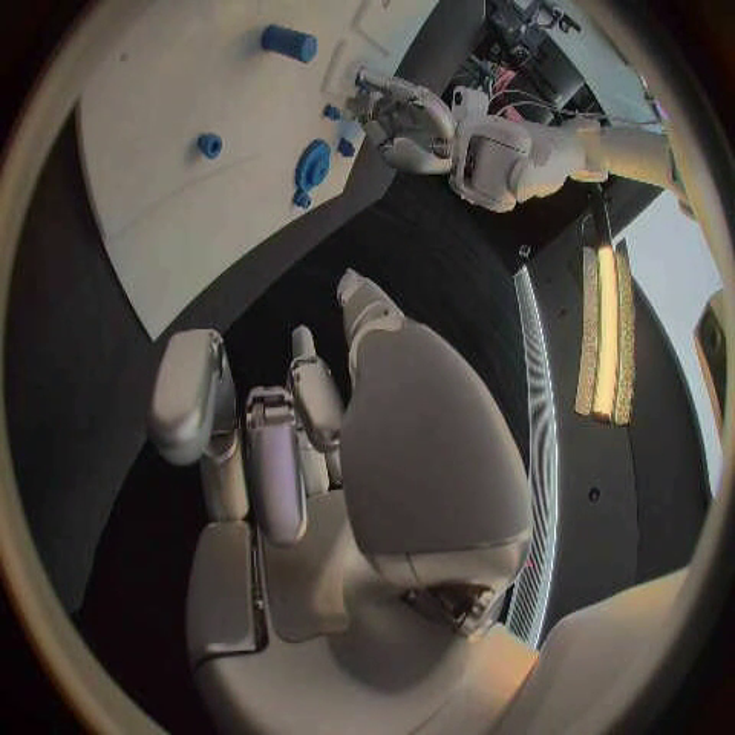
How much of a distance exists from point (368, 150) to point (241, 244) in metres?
0.309

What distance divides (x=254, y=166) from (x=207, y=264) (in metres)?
0.094

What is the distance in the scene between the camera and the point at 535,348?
1.539m

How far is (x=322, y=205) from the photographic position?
0.349 metres

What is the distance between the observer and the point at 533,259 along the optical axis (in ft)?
6.444

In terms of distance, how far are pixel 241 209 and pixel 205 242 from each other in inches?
1.84

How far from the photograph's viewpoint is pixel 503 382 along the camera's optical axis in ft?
4.205

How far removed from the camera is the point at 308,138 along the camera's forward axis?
0.599 ft

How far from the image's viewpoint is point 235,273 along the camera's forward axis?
0.795 ft

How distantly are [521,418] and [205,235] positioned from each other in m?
1.834

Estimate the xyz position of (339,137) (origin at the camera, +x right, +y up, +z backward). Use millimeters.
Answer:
(-31, 264, -227)

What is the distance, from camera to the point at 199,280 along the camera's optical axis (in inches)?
6.96

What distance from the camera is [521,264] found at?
2.096 meters

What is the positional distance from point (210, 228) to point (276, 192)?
93mm

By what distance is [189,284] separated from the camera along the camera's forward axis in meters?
0.163

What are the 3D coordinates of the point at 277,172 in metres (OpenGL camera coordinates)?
(-0.092, 0.175, -0.183)

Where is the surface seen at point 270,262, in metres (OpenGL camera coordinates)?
(-0.153, 0.142, -0.317)

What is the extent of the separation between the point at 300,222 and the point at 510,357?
1.736 meters
